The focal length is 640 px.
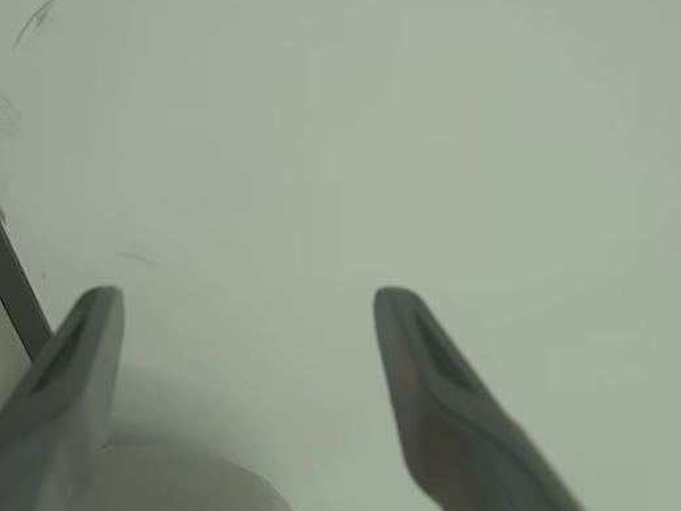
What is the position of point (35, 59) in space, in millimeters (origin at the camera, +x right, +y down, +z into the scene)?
(-265, -172, 522)

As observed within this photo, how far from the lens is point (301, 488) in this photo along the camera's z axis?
2.802 feet

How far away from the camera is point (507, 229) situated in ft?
1.965

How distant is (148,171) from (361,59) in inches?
8.86

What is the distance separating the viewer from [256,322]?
2.259 ft

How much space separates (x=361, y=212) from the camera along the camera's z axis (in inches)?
23.53

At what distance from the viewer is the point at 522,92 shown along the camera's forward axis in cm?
52.2

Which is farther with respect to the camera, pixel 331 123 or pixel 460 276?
pixel 460 276

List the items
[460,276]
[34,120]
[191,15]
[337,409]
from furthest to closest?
[337,409] > [460,276] > [34,120] > [191,15]

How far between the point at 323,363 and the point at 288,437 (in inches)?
5.43

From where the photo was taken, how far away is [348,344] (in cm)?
69.6

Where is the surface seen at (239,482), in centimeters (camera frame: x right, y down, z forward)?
(-10.4, 23.3, 66.3)

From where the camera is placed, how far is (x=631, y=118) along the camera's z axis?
1.739ft

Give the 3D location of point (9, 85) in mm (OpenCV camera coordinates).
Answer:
(-298, -154, 539)

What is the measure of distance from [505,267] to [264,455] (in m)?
0.399

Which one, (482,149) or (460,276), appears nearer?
(482,149)

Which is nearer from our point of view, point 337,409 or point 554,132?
point 554,132

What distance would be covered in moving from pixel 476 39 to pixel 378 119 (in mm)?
99

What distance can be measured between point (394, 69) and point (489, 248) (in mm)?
196

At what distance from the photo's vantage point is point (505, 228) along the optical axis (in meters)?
0.599

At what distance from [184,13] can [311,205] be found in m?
0.205

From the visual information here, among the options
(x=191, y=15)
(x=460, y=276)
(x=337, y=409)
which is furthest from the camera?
(x=337, y=409)

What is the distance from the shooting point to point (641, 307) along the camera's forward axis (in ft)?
2.098
